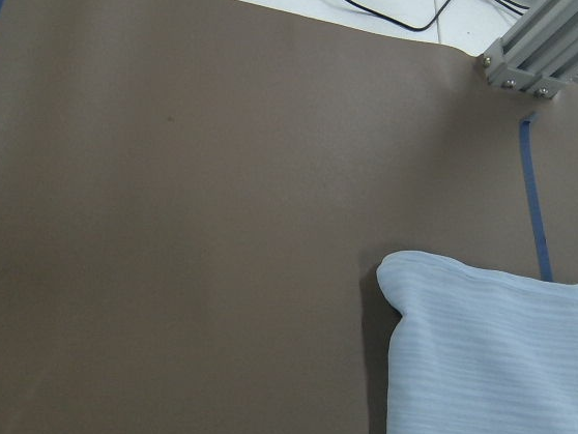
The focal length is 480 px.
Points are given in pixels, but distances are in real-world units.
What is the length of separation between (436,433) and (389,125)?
209 mm

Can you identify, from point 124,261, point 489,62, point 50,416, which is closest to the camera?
point 50,416

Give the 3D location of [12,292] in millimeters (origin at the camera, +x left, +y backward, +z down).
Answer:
(142, -247, 39)

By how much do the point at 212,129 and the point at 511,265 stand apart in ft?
0.74

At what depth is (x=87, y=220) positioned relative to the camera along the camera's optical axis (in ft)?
0.89

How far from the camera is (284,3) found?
0.52 meters

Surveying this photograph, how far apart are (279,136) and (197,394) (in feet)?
0.56

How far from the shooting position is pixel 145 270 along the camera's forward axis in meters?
0.27

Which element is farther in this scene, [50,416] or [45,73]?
[45,73]

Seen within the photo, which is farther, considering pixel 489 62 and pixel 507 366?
pixel 489 62

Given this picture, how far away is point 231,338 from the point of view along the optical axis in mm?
268

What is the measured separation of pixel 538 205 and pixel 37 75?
36.1cm

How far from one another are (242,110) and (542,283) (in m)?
0.24

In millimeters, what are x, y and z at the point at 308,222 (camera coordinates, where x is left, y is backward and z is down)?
(-12, -309, 3)

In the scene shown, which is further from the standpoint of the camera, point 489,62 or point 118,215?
point 489,62

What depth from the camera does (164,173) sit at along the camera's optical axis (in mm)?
295

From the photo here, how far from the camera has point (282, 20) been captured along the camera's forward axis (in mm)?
370

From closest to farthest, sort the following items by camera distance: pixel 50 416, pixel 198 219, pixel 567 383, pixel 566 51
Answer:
pixel 50 416 < pixel 198 219 < pixel 567 383 < pixel 566 51

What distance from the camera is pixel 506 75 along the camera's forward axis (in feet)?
1.27

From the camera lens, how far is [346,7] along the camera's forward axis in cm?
54.5

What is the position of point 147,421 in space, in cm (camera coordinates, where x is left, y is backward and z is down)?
(7.1, -24.1, 10.3)

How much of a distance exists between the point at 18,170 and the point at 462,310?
28.3cm

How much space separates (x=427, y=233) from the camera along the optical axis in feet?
1.09
